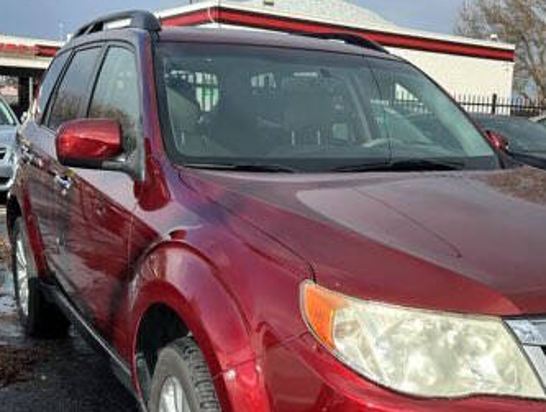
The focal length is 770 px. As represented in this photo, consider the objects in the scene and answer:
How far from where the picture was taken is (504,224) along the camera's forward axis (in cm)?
229

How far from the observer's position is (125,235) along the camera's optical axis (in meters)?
2.94

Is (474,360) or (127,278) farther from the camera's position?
(127,278)

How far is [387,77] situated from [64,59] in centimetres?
203

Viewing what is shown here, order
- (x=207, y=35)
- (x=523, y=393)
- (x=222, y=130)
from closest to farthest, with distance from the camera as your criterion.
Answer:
(x=523, y=393) < (x=222, y=130) < (x=207, y=35)

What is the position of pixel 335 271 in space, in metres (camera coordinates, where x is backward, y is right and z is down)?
(-1.91, 0.16, 0.16)

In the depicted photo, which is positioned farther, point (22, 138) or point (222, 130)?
point (22, 138)

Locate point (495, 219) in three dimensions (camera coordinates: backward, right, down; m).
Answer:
(-2.34, 0.69, 0.04)

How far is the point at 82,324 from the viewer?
12.0 ft

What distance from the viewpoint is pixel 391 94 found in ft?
12.0

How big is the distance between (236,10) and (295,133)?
20.7m

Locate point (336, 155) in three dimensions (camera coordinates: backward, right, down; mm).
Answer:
(-3074, 256, -201)

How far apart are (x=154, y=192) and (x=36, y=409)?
1.65m

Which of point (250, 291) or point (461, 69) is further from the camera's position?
point (461, 69)

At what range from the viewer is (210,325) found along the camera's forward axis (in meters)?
2.14

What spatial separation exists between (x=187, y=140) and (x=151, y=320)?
692mm

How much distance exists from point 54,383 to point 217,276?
2.37m

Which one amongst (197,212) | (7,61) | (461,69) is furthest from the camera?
(7,61)

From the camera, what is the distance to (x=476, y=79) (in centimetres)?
3133

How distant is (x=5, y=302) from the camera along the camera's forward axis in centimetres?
596

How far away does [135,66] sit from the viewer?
3.34 meters

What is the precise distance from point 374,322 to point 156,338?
112 cm

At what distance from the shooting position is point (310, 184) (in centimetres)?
263
